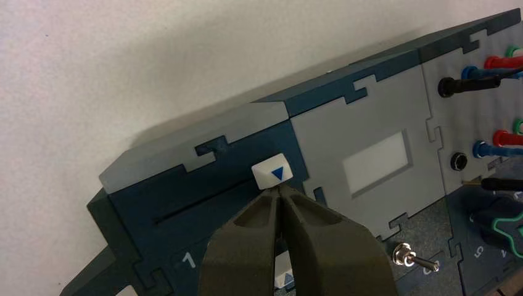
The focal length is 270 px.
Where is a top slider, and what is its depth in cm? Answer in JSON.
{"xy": [272, 174], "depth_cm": 13.4}
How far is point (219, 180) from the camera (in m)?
0.140
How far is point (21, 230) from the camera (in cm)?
18.9
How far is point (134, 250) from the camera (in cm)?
13.2
